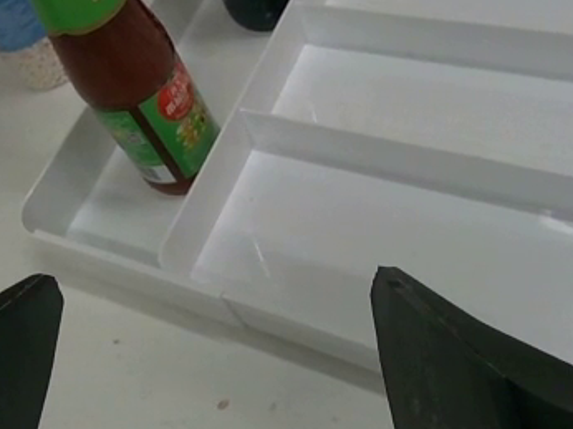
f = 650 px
Operator: Can you tell how far the spot at (85, 146) is from the camera?
Robot: around 38 centimetres
Operator: Distance of the spot at (146, 274) from camera < 50 centimetres?
Robot: yes
Operator: Identify the one closer to the camera: the spot at (169, 363) or the spot at (20, 139).
Robot: the spot at (169, 363)
Operator: Estimate how far from the lens the spot at (272, 381) is.
Robot: around 31 centimetres
Operator: depth of the spot at (315, 409)
Robot: around 30 centimetres
Operator: What is the Euclidean distance between the spot at (146, 274) and the spot at (20, 139)?
Robot: around 19 centimetres
